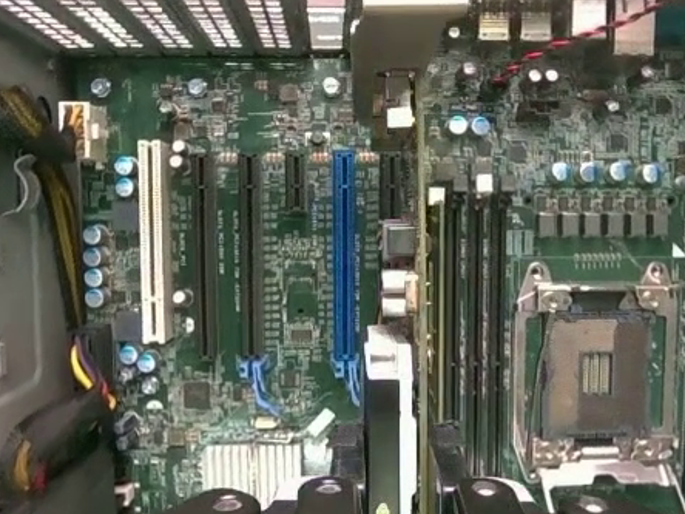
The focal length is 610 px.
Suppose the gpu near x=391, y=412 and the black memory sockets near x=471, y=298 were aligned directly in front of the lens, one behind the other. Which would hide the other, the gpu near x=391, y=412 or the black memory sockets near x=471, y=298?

the gpu

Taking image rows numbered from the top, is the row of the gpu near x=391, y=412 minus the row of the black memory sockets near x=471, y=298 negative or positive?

positive

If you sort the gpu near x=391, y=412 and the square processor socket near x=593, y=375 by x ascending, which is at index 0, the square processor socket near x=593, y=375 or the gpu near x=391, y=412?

the gpu

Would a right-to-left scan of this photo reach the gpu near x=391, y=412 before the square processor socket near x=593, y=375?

no

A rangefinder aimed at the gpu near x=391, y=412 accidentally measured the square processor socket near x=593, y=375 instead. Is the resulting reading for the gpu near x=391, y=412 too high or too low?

too high

